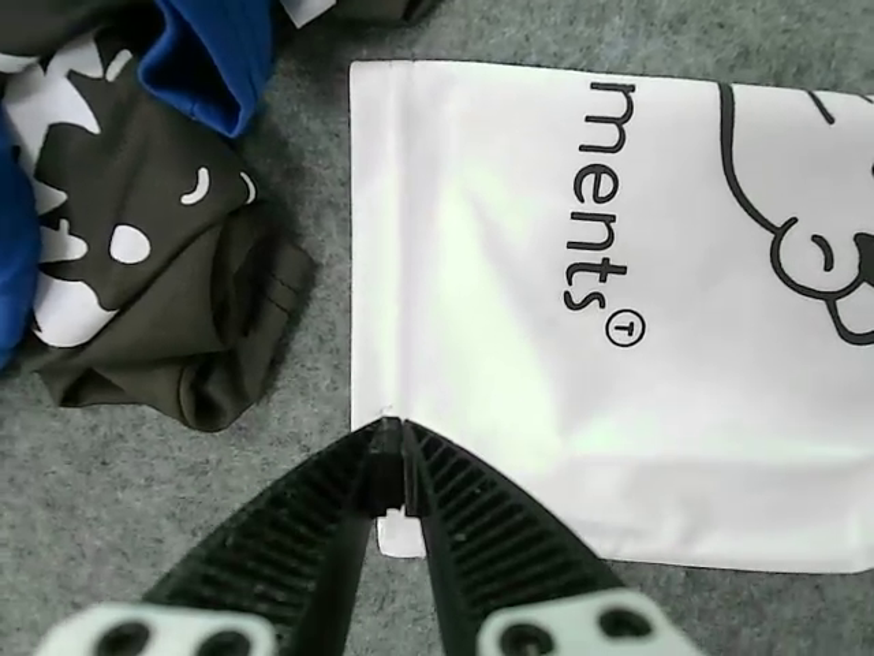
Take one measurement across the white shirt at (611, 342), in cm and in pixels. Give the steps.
True size ~ 14.3 cm
Edges: (611, 75), (611, 558)
Size in the image = 558 - 75 = 483 px
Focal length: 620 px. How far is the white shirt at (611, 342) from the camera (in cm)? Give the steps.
Depth = focal length * true size / size in the image = 620 * 14.3 / 483 = 18.4 cm
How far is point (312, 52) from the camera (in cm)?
18.4
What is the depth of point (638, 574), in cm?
20.4
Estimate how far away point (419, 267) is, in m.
0.19
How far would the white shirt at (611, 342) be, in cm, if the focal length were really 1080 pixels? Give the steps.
Depth = focal length * true size / size in the image = 1080 * 14.3 / 483 = 32.0 cm
